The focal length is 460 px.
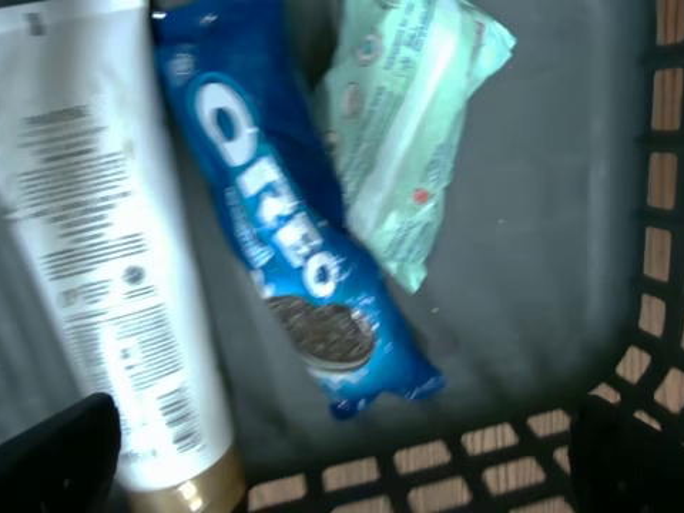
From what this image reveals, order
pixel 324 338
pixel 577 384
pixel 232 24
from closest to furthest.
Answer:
pixel 232 24, pixel 324 338, pixel 577 384

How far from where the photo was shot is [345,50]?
17.0cm

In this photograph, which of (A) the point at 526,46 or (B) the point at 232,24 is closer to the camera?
(B) the point at 232,24

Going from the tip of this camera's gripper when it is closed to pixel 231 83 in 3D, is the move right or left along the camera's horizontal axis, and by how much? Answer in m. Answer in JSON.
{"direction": "left", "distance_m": 0.035}

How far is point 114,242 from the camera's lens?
0.171 m

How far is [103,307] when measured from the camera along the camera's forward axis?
17.0 centimetres

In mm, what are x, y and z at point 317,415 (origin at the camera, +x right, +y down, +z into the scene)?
(-13, 82, 237)

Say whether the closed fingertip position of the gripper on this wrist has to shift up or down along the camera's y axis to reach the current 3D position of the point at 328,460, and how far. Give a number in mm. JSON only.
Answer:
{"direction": "down", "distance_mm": 69}

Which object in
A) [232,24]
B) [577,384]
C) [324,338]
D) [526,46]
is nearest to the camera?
[232,24]

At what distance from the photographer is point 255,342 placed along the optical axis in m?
0.224

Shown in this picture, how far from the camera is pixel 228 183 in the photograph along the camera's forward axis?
0.170m

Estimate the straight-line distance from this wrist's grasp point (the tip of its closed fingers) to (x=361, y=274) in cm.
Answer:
8.7

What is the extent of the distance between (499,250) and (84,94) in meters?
0.192

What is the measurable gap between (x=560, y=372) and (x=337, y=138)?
7.14 inches

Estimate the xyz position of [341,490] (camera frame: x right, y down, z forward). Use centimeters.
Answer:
(0.0, 11.0, 21.6)

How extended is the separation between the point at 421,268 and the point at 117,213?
12.5cm

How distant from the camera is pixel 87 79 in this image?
0.542ft

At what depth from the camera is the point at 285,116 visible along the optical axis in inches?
6.28

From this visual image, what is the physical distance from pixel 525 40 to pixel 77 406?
21.9 centimetres

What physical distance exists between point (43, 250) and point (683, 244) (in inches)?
10.48

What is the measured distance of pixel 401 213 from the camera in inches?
7.03

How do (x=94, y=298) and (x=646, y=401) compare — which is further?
(x=646, y=401)

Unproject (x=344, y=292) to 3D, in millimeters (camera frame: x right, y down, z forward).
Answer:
(1, 14, 177)

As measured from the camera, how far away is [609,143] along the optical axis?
0.739 ft

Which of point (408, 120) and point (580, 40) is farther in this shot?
point (580, 40)

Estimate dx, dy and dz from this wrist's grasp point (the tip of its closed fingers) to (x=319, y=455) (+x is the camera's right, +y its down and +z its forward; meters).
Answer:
(-0.010, 0.068, 0.141)

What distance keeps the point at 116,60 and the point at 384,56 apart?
0.097 m
